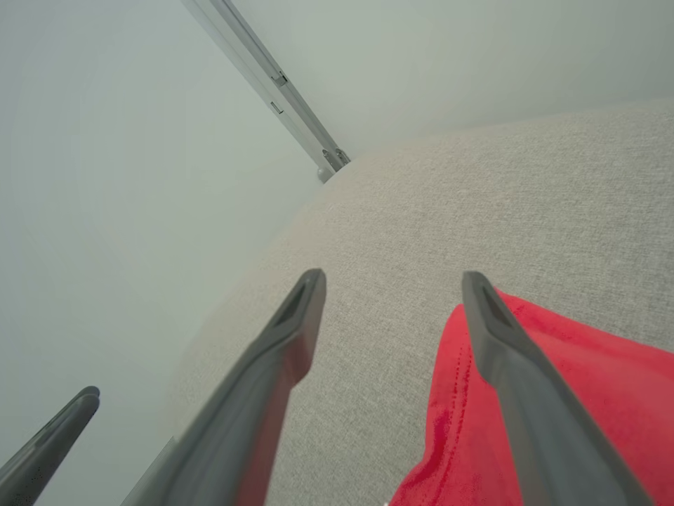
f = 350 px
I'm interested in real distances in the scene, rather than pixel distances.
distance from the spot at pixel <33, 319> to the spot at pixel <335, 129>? 82.5 cm
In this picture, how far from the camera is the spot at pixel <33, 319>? 57.9 cm
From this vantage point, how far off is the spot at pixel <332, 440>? 24.2 cm
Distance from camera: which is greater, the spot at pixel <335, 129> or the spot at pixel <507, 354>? the spot at pixel <335, 129>
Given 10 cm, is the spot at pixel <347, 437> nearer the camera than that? no
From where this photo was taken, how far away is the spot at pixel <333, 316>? 32.4 cm
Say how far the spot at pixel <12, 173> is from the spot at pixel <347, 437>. 63.6 cm
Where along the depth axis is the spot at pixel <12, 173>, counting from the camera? 55.8 cm
